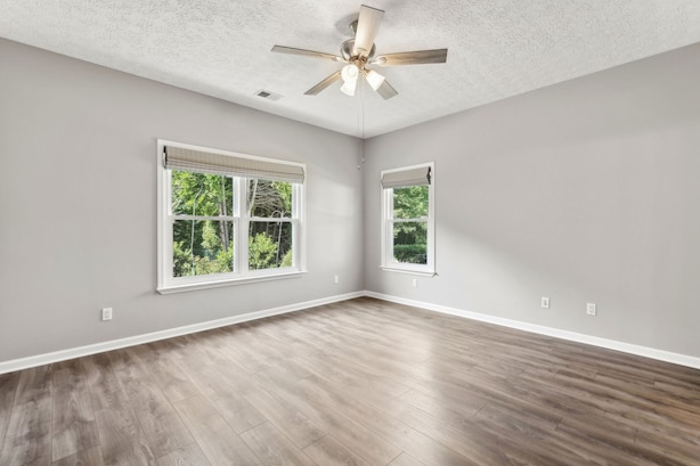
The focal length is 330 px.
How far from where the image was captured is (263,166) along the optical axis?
431 centimetres

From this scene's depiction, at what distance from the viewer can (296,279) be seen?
4.76 m

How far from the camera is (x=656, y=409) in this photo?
2167mm

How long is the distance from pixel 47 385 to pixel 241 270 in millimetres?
2097

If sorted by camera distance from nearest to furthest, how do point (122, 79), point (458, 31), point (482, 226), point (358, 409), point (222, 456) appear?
point (222, 456) < point (358, 409) < point (458, 31) < point (122, 79) < point (482, 226)

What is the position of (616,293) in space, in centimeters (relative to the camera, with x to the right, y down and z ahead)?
(261, 59, 321)

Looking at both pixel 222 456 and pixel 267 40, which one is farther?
pixel 267 40

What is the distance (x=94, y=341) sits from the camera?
3111 mm

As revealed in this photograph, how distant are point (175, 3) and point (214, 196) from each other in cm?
212

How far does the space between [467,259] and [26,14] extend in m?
4.82

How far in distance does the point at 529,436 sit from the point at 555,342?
1.89m

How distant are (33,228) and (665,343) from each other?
18.7 ft

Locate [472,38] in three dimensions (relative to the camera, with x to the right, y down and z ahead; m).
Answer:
(1.02, -1.62, 2.72)

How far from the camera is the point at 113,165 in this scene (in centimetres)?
321

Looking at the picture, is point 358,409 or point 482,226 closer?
point 358,409

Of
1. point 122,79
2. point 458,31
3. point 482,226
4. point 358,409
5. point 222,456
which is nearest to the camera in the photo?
point 222,456

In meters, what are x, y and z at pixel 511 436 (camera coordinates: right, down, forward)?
(0.93, 1.18, 1.89)

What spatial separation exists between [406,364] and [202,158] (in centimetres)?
310

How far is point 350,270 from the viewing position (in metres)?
5.51

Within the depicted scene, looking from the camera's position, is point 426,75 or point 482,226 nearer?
point 426,75

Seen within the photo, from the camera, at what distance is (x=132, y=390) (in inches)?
95.4

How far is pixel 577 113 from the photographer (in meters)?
3.44

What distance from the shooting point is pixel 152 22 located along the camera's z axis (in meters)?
2.51
